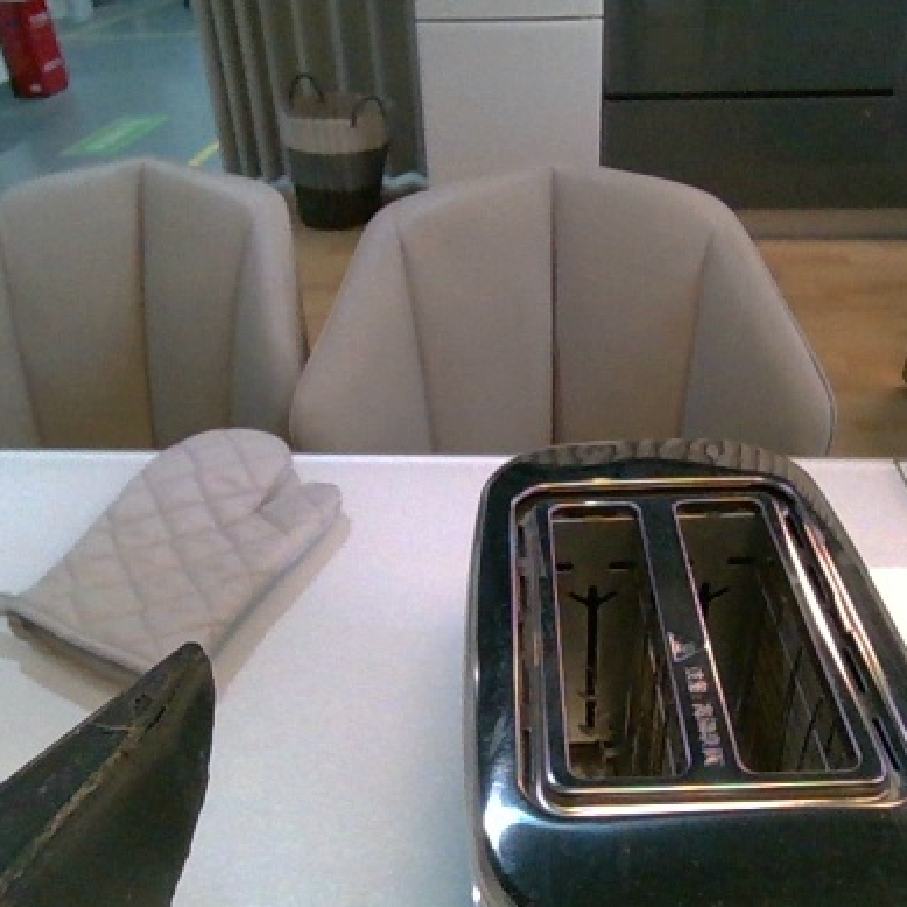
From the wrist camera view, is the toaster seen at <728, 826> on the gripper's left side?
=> no
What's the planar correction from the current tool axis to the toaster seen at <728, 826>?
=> right 2.0 inches; down 5.9 inches
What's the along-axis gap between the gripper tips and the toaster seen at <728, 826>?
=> 4.0 inches
